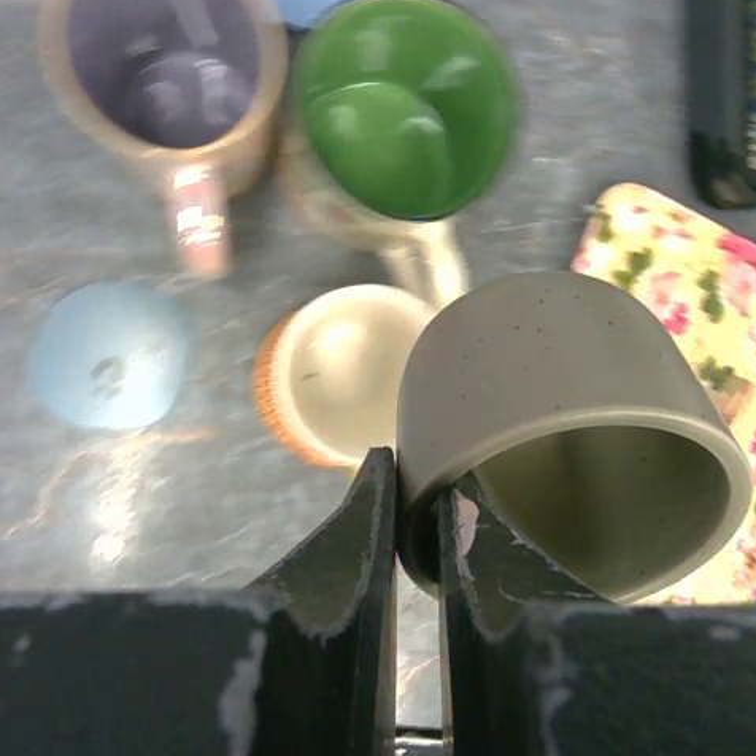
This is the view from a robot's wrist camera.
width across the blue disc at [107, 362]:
80 millimeters
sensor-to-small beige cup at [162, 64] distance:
377 millimeters
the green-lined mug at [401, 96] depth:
384 millimeters
